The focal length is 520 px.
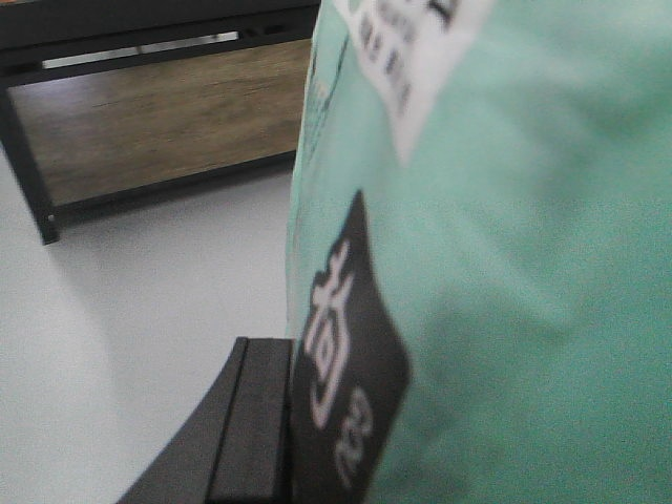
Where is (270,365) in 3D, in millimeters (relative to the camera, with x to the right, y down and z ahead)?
(-12, 24, 96)

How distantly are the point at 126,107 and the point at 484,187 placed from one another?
63.66 inches

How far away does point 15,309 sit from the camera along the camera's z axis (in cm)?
145.2

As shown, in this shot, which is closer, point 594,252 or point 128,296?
point 594,252

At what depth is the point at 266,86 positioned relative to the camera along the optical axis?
65.17 inches

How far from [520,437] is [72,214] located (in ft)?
6.32

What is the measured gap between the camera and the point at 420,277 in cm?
6.9

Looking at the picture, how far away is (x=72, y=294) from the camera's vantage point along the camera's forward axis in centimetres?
149.0

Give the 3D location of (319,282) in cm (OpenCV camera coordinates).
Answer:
(-0.3, 0.9, 9.3)

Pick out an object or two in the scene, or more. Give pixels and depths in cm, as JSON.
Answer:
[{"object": "teal snack pouch", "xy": [504, 261], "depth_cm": 6.2}]

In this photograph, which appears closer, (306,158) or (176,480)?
(176,480)

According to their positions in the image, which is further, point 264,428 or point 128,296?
point 128,296

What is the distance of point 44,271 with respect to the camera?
1564 mm

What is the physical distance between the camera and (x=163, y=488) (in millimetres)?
68

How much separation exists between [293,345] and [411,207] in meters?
0.04

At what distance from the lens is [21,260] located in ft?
5.26

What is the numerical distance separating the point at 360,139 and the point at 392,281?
2.8 centimetres

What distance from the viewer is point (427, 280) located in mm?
68
